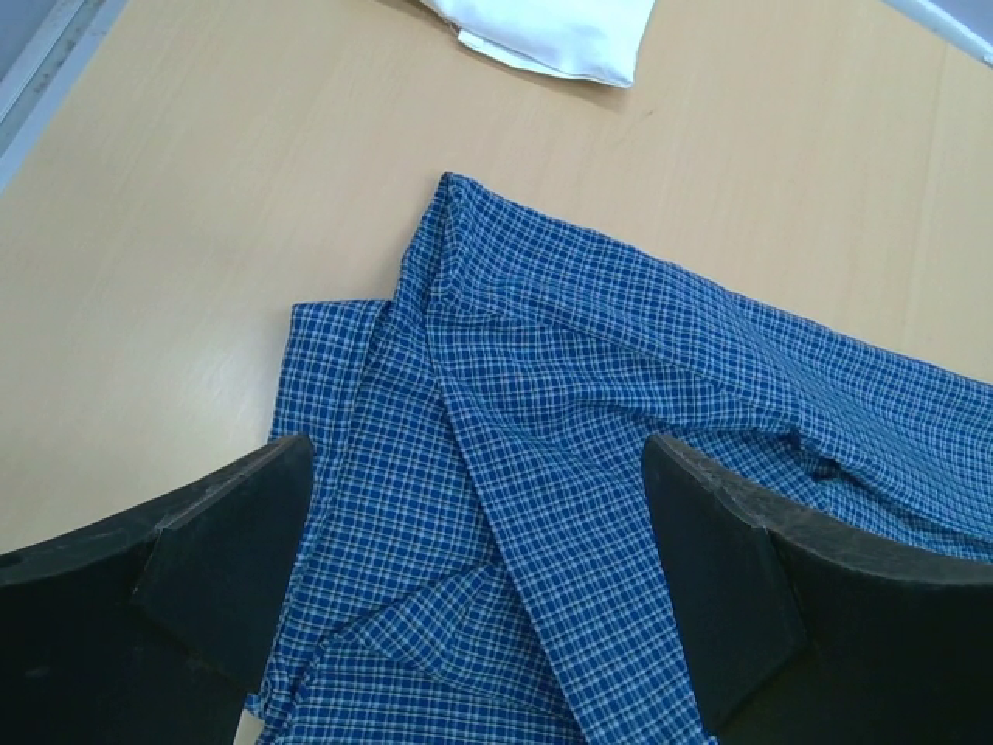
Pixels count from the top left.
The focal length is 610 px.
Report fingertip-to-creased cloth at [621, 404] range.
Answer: 179 millimeters.
